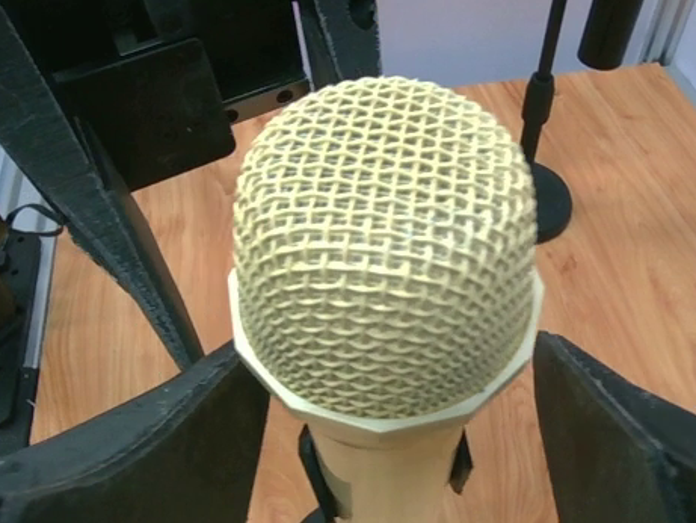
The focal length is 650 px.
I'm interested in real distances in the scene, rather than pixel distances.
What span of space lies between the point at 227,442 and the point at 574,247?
0.53m

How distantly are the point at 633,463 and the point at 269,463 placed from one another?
1.368 feet

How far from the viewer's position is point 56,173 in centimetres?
16.1

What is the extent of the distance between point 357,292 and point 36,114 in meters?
0.11

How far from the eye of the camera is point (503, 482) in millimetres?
460

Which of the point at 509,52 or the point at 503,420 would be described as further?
the point at 509,52

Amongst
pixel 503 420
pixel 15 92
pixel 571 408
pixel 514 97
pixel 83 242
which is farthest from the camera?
pixel 514 97

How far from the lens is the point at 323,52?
171mm

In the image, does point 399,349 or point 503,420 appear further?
point 503,420

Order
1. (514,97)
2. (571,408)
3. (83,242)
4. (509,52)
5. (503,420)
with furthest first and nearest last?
(509,52) → (514,97) → (503,420) → (83,242) → (571,408)

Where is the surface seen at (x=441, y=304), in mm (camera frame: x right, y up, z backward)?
(12, -5, -81)

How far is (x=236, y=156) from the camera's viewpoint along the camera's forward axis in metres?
0.70

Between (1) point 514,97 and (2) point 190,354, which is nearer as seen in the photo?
(2) point 190,354

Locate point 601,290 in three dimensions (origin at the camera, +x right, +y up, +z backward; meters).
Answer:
(0.229, -0.027, -0.565)

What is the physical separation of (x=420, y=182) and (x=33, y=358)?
544 millimetres

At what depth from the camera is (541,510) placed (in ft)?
1.46

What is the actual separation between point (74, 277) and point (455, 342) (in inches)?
22.84

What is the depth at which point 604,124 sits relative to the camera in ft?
2.34

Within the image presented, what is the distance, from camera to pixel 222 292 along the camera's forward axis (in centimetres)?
58.6

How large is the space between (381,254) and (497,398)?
0.45m

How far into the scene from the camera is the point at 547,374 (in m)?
0.15

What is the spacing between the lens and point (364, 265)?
0.261 feet

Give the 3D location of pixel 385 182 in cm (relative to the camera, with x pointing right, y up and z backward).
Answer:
(0.5, 1.0, -8.2)
